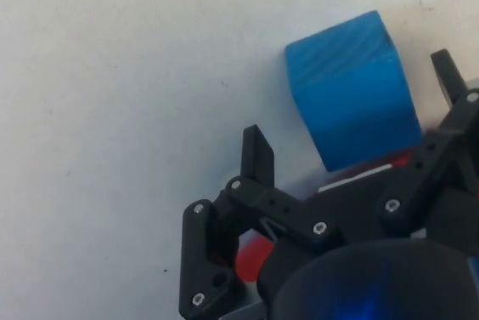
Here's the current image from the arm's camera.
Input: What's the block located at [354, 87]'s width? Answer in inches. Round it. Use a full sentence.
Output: The estimated width of the block located at [354, 87] is 2 inches.
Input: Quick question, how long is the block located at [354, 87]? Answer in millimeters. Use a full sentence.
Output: The real-world length of the block located at [354, 87] comes to approximately 67 millimeters.
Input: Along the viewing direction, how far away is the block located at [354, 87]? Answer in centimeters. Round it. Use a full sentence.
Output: The depth of the block located at [354, 87] is 22 centimeters.
